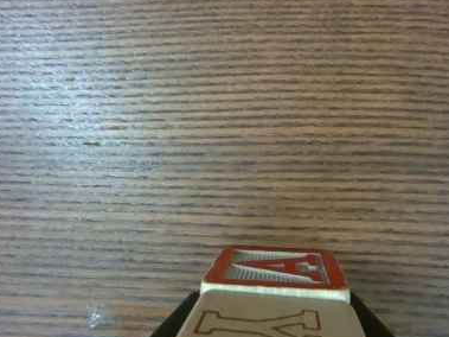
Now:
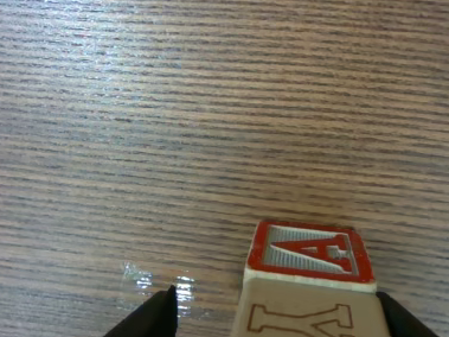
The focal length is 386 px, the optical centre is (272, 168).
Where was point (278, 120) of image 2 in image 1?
[248, 130]
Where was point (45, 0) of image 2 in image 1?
[18, 34]
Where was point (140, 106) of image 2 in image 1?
[109, 128]
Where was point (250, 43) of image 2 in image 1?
[215, 57]
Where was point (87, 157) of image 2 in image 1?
[53, 186]
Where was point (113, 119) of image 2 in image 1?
[81, 143]
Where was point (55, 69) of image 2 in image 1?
[24, 98]
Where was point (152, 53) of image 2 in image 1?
[120, 75]
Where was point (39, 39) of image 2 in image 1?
[11, 71]
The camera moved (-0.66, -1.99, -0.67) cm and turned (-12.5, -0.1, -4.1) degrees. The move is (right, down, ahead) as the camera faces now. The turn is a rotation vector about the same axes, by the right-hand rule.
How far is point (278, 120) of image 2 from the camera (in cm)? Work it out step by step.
In image 1: (248, 130)
Lens distortion: small
Corrected for the turn = (248, 130) rotated by (12.5, 0.1, 4.1) degrees = (254, 40)
Disparity in y = 40 - 120 = -80 px
Pixels from centre = 40 - 168 = -128 px
Depth = (focal length * move down - pixels from centre * move ahead) / disparity = (386 * (-1.99) - (-128) * (-0.67)) / (-80) = (-768.14 - 85.76) / (-80) = -853.9 / (-80) = 10.7 cm
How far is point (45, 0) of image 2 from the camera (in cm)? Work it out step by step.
In image 1: (18, 34)
Lens distortion: small
Corrected for the turn = (18, 34) rotated by (12.5, 0.1, 4.1) degrees = (4, -91)
Disparity in y = -91 - 0 = -91 px
Pixels from centre = -91 - 168 = -259 px
Depth = (focal length * move down - pixels from centre * move ahead) / disparity = (386 * (-1.99) - (-259) * (-0.67)) / (-91) = (-768.14 - 173.53) / (-91) = -941.67 / (-91) = 10.3 cm
